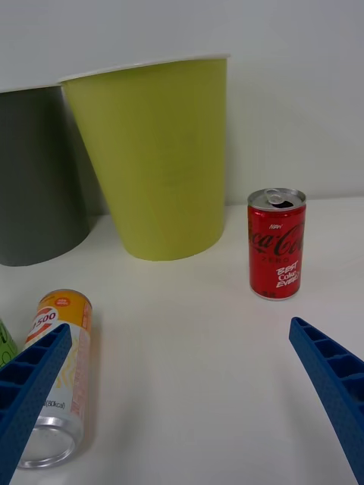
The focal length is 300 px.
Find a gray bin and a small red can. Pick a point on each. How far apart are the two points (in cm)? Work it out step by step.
Gray bin: at (34, 178), depth ≈ 39.0 cm
Small red can: at (277, 242), depth ≈ 26.9 cm
Difference in the image plane ≈ 29.3 cm
Depth difference = 39.0 - 26.9 = 12.1 cm
Distance = √(difference in the image plane² + depth difference²) = √(29.3² + 12.1²) = 31.7 cm
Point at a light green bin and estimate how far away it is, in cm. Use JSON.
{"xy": [155, 155], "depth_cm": 32.3}
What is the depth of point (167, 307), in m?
0.321
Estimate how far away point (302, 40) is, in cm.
40.6
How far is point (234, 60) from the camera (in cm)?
42.7
